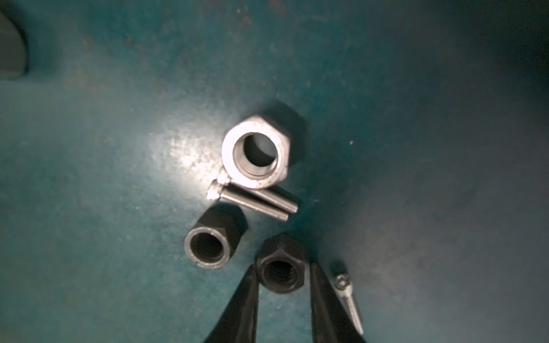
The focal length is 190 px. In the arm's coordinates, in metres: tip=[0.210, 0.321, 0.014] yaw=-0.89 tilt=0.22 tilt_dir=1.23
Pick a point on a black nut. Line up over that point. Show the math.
Black nut: pixel (280, 272)
Going straight down, the gripper lands at: (280, 275)
Offset right in the image ~ 0.001 m
Offset up in the image ~ 0.006 m
Image right, in the arm's axes = (cos(yaw), sin(yaw)) = (cos(-0.89), sin(-0.89)) = (0.629, -0.777)
Image up, in the arm's axes = (-sin(yaw), cos(yaw)) = (0.777, 0.629)
Move = offset right * image right + offset up * image up = 0.001 * (0.629, -0.777) + 0.006 * (0.777, 0.629) = (0.005, 0.003) m
Goal = tip + move = (0.210, 0.321) + (0.005, 0.003) = (0.215, 0.324) m
Length of the move = sqrt(0.005**2 + 0.003**2) = 0.006 m
Lined up already (within 0.02 m)? 0.006 < 0.02, so yes
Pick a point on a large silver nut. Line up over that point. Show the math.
Large silver nut: pixel (256, 151)
Going straight down, the gripper lands at: (280, 275)
Offset right in the image ~ -0.010 m
Offset up in the image ~ 0.059 m
Image right, in the arm's axes = (cos(yaw), sin(yaw)) = (cos(-0.89), sin(-0.89)) = (0.629, -0.777)
Image up, in the arm's axes = (-sin(yaw), cos(yaw)) = (0.777, 0.629)
Move = offset right * image right + offset up * image up = -0.010 * (0.629, -0.777) + 0.059 * (0.777, 0.629) = (0.040, 0.045) m
Goal = tip + move = (0.210, 0.321) + (0.040, 0.045) = (0.250, 0.366) m
Length of the move = sqrt(0.040**2 + 0.045**2) = 0.060 m
Lined up already (within 0.02 m)? 0.060 >= 0.02, so no
